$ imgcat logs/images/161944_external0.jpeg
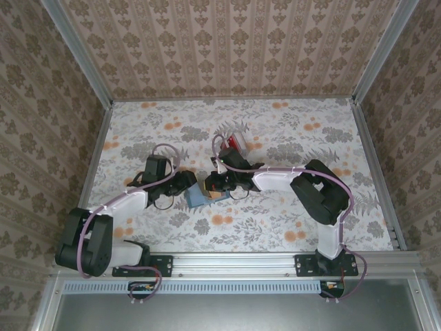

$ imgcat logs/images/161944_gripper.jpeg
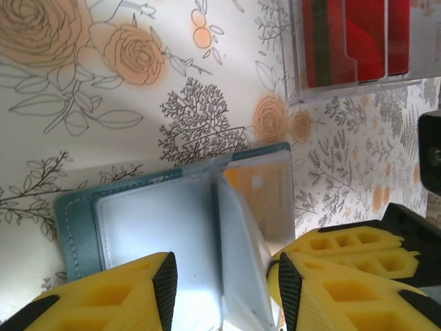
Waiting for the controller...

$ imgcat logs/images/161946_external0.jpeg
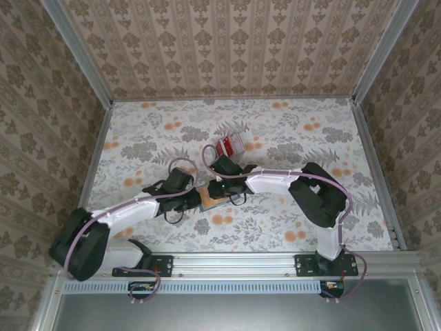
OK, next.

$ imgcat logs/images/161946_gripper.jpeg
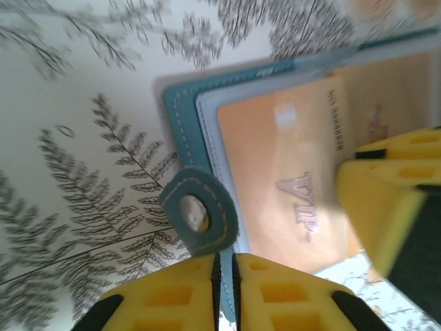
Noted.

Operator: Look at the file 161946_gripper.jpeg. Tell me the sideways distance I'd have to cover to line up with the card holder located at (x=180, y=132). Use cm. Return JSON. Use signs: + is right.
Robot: {"right_cm": -1.8}
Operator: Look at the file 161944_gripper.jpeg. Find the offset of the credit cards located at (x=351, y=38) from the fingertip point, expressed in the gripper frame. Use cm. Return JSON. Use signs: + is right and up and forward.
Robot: {"right_cm": 8.9, "up_cm": 7.1, "forward_cm": 13.9}
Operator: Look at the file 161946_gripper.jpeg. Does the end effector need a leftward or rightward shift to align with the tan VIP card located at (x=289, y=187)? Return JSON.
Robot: {"estimate": "right"}
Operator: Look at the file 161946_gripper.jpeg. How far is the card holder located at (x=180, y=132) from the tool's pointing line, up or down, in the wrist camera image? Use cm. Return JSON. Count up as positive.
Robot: {"up_cm": 3.9}
